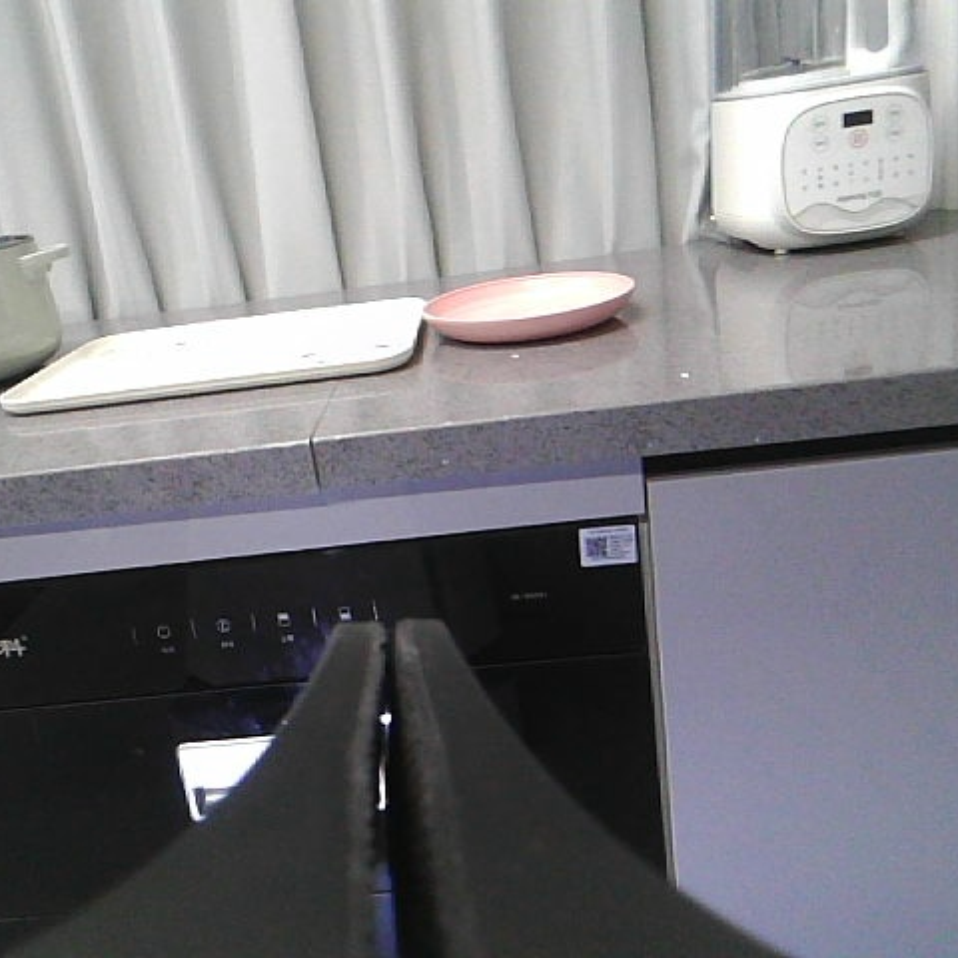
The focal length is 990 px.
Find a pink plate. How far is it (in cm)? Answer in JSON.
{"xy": [531, 298], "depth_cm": 99.6}
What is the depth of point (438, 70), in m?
1.218
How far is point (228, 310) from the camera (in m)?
1.277
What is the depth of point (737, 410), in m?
0.661
